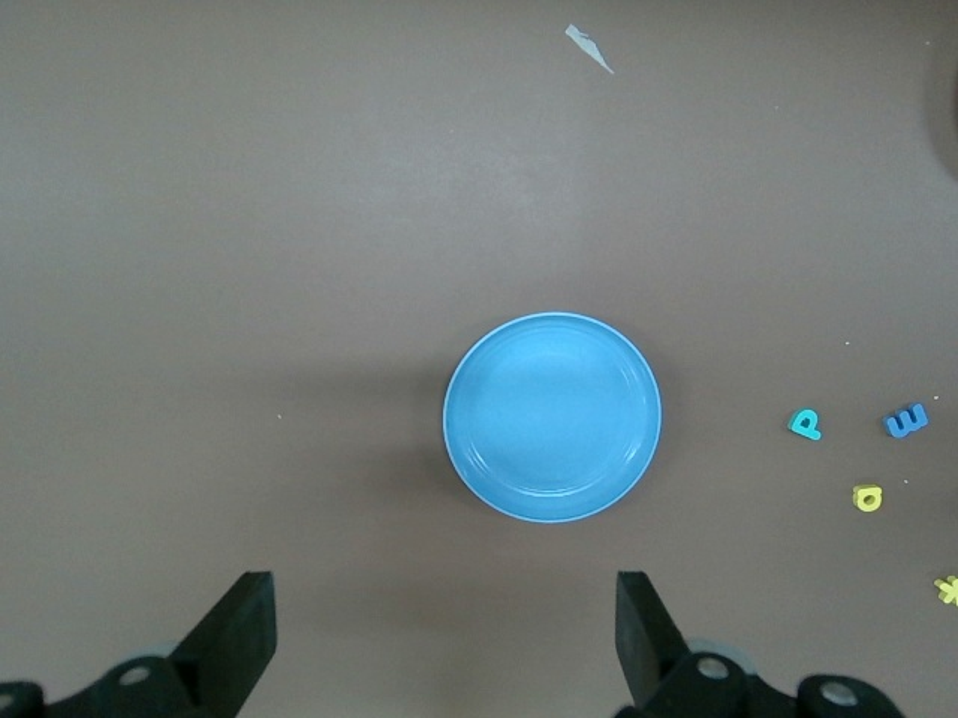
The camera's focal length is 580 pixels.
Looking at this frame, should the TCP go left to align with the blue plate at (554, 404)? no
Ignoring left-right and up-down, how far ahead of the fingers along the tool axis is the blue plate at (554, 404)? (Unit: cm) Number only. 37.4
